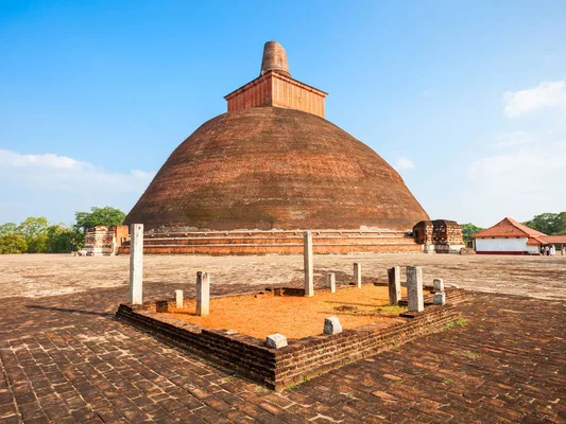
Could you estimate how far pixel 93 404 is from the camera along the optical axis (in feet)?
9.82

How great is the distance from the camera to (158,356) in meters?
4.23

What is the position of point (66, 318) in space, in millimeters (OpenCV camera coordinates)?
(-3796, 1867, 6176)

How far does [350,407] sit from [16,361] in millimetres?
3770

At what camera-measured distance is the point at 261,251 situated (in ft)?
82.8

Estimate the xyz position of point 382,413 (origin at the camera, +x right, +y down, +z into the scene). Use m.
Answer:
(0.78, 1.57, 2.79)

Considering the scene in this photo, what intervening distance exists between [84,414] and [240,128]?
3171cm

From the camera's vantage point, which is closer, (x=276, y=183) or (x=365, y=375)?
(x=365, y=375)

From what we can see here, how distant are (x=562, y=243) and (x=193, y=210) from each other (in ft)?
118

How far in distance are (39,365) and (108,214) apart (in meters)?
54.8

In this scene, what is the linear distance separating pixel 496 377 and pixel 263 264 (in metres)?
14.9

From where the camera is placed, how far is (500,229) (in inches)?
1390

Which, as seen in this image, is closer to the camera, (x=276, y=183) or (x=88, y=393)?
(x=88, y=393)

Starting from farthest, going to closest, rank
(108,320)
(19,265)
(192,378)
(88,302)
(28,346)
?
1. (19,265)
2. (88,302)
3. (108,320)
4. (28,346)
5. (192,378)

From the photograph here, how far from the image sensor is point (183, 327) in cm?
480

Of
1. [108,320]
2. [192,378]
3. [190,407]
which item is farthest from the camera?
[108,320]

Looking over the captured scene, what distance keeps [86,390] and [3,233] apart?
71.2 m

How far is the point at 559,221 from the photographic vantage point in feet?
211

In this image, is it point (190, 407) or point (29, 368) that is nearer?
point (190, 407)

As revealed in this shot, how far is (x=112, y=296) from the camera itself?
847 centimetres

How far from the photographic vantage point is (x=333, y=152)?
31.5 m

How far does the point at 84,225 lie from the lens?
5153 cm

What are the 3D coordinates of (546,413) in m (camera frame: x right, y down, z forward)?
(2.04, 1.56, 2.80)
